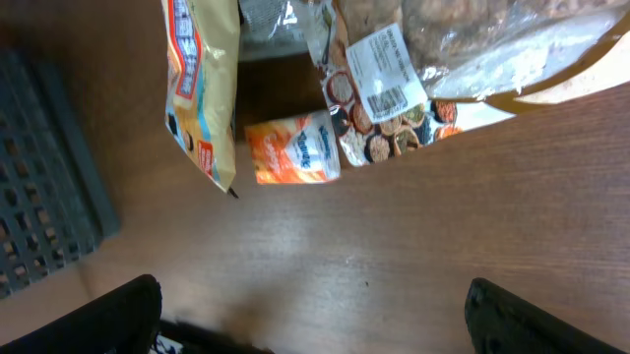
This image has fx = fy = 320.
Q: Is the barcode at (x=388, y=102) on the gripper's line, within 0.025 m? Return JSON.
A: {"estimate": false}
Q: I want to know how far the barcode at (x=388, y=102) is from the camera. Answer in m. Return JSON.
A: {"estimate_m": 0.194}
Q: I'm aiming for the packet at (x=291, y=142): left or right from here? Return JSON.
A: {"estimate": "left"}
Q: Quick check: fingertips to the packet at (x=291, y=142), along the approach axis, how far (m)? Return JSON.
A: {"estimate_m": 0.155}
